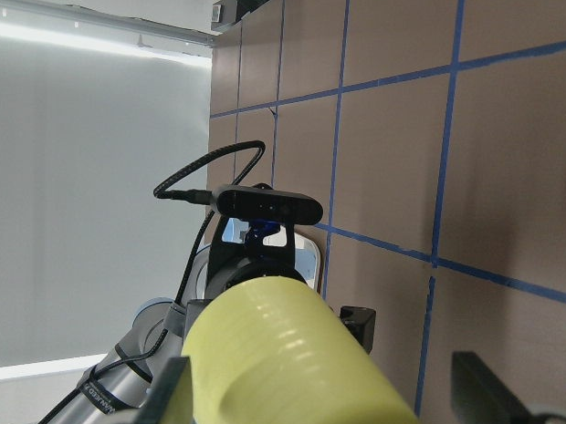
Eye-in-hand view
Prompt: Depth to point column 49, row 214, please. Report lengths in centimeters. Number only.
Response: 128.9

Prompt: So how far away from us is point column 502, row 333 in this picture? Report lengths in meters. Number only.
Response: 0.456

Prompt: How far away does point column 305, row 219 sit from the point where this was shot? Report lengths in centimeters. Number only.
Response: 33.6

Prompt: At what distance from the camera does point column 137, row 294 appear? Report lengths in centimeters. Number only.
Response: 144.5

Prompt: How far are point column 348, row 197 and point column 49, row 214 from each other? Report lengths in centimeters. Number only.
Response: 100.2

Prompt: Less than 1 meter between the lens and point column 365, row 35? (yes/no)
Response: yes

